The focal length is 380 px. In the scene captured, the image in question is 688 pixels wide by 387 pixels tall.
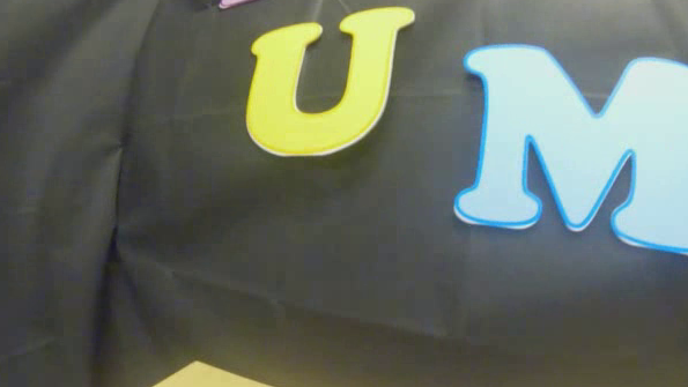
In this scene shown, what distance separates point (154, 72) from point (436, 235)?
0.80 metres

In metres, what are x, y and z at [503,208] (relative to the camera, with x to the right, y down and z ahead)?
(0.203, 0.015, 0.447)

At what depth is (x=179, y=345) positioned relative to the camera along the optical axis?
2.240 ft

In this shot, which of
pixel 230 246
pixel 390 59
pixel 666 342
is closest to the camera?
pixel 666 342

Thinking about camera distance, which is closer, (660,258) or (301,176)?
(660,258)

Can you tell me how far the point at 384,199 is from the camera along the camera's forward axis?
1.732 ft

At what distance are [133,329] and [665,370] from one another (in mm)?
1079

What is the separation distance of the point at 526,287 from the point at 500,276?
39mm

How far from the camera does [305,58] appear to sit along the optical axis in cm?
61.8

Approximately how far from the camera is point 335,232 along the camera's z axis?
55.4 centimetres

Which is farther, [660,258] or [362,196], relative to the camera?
[362,196]

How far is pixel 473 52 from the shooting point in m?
0.50

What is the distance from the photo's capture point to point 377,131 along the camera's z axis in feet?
1.79

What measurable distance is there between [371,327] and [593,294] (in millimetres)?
322

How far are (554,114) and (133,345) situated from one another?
1010mm

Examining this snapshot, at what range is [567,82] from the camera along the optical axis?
16.78 inches

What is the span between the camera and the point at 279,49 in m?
0.64

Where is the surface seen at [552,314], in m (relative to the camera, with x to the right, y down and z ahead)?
(0.267, 0.164, 0.396)

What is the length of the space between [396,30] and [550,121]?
0.957 feet

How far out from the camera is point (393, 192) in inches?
20.60

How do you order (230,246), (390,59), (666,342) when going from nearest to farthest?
(666,342), (390,59), (230,246)

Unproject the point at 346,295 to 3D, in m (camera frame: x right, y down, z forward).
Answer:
(0.002, 0.172, 0.536)

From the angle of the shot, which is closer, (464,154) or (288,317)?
(464,154)
